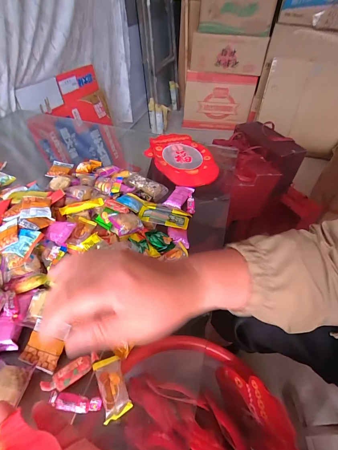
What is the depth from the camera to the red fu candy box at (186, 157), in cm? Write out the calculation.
Edges: (157, 136), (210, 183)
Actual size across the line of sight ≈ 19.6 cm
Size in pixels = sqrt((210 - 157)^2 + (183 - 136)^2) = 71 px
Focal length ≈ 240 px
Depth = focal length * actual size / size in pixels = 240 * 19.6 / 71 = 66.3 cm
